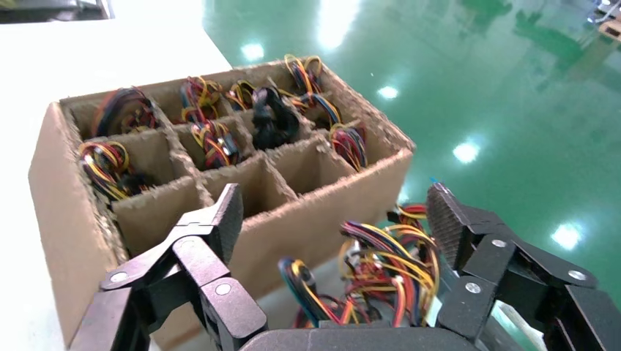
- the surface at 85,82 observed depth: 76.1 cm
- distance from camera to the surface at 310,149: 46.1 cm
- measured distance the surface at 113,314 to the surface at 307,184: 42.5 cm
